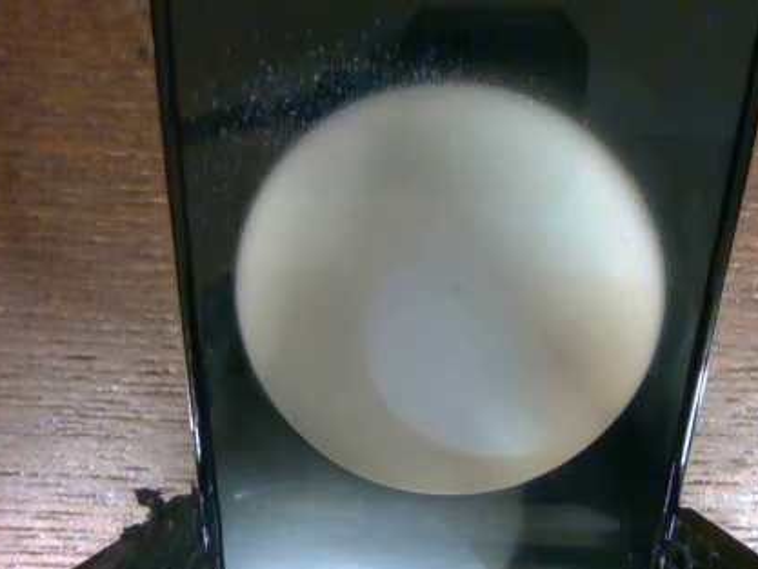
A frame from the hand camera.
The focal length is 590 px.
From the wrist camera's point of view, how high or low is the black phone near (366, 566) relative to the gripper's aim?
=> Estimate: 0.6 centimetres down.
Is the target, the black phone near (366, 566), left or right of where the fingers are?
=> The black phone near (366, 566)? left.
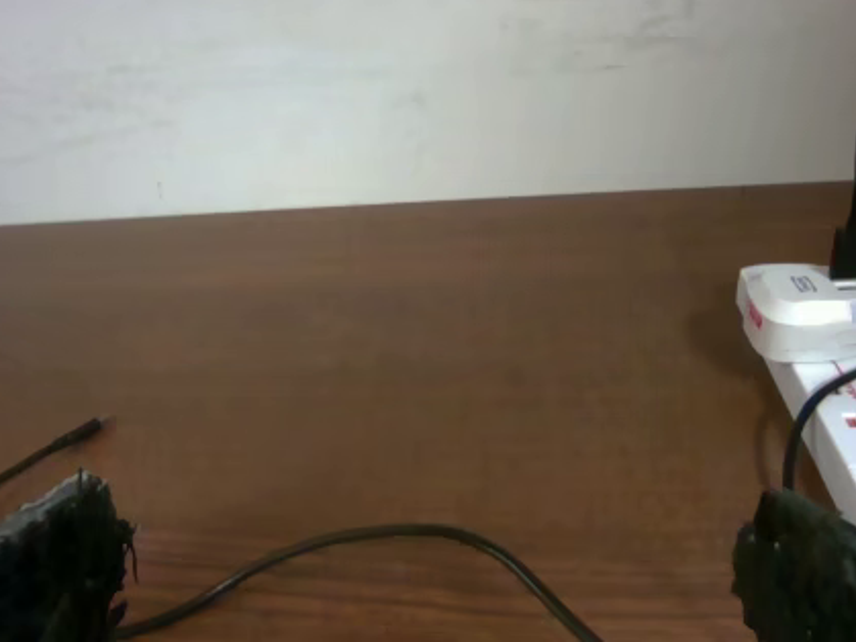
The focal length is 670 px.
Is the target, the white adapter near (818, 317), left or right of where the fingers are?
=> The white adapter near (818, 317)? right.
